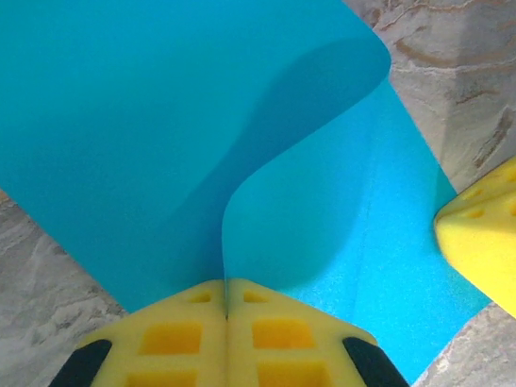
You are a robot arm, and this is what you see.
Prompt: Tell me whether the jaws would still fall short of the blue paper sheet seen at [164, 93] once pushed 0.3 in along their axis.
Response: yes

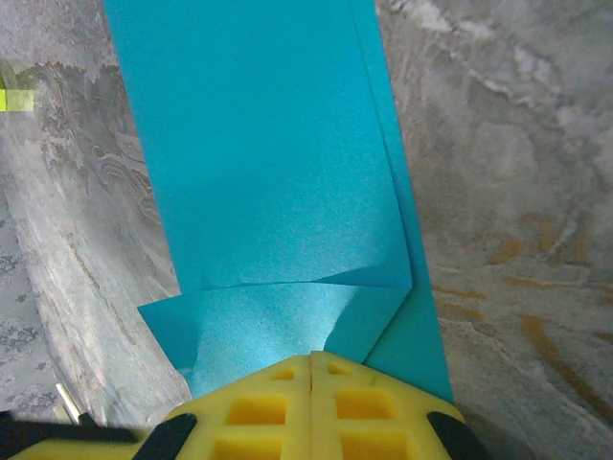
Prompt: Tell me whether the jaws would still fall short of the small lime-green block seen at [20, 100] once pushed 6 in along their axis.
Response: yes

